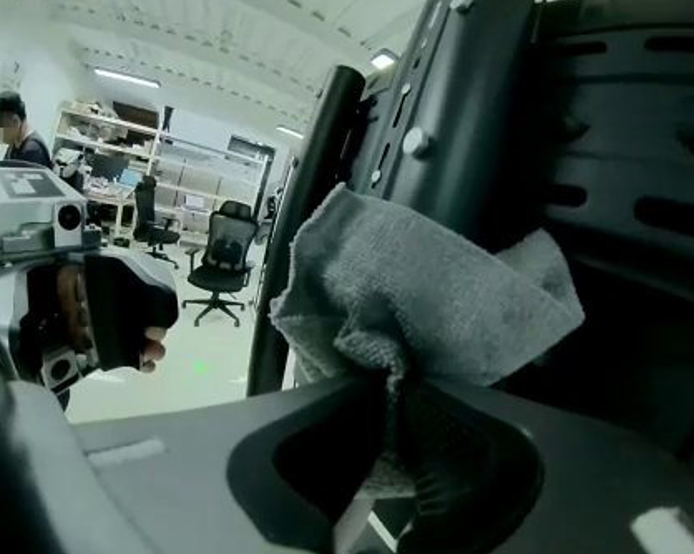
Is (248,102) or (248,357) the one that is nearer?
(248,357)

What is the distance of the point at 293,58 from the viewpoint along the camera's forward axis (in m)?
2.295

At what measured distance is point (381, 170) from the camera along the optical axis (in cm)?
20.6

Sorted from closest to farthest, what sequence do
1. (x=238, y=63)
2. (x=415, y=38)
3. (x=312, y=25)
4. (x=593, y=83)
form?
(x=593, y=83), (x=415, y=38), (x=312, y=25), (x=238, y=63)

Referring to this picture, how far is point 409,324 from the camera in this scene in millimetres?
101

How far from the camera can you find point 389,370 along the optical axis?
104 mm

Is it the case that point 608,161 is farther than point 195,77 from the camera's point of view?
No

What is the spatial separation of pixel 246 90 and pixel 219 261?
314.7 cm

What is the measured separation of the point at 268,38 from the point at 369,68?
3.938 ft

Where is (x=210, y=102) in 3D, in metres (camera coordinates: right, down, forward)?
(-2.639, -3.060, 3.771)

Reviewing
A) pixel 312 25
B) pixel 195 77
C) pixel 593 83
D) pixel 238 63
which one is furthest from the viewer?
pixel 195 77

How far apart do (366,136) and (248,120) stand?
517.0 cm

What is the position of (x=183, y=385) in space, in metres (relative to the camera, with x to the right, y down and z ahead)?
(-1.116, 0.741, 1.559)

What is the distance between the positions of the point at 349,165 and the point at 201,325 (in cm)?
249.5

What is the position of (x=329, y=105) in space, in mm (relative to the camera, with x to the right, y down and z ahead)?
(-27, -196, 252)

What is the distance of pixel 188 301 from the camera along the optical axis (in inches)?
95.87

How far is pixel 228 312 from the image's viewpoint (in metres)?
2.466

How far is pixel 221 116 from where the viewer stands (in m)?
3.982

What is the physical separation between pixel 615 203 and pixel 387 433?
5.58 inches

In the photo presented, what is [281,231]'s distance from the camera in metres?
0.286

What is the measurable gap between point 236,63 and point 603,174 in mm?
3963

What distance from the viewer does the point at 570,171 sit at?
0.291ft
